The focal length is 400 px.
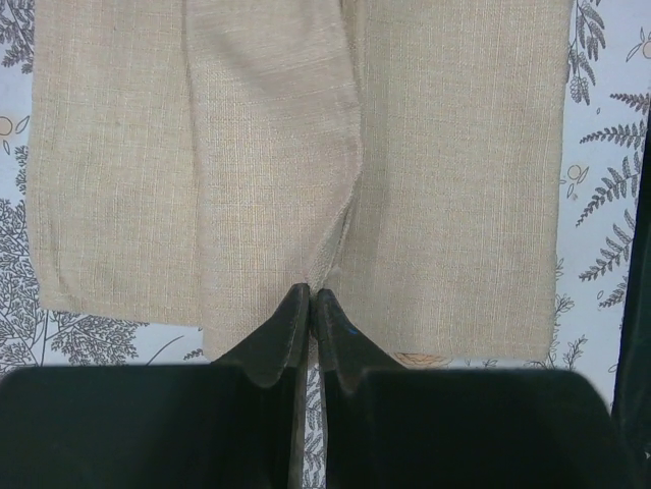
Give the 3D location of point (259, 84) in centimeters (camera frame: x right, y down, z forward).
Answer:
(-3.0, -7.2, 17.9)

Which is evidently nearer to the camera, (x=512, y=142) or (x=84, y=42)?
(x=84, y=42)

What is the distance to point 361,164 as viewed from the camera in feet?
0.619

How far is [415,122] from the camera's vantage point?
0.195m

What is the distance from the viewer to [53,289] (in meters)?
0.185

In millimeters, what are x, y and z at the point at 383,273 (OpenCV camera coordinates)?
(29, 15, 201)

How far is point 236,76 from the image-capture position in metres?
0.178

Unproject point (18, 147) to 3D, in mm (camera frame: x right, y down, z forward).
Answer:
(-140, -45, 178)

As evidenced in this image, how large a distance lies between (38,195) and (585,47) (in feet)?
0.909

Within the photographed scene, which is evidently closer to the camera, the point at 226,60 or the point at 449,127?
the point at 226,60

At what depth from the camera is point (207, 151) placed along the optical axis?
0.594ft

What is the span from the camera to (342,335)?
95mm

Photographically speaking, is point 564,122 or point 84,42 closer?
point 84,42

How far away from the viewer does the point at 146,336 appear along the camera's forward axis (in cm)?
19.1

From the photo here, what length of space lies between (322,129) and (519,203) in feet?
0.355

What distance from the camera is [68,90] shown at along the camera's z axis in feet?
0.586

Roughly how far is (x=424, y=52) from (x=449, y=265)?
0.104m

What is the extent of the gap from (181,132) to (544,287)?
0.200 meters

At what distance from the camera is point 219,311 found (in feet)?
0.608

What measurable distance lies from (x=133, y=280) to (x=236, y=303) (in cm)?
5.2

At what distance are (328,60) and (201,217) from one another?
0.093 m
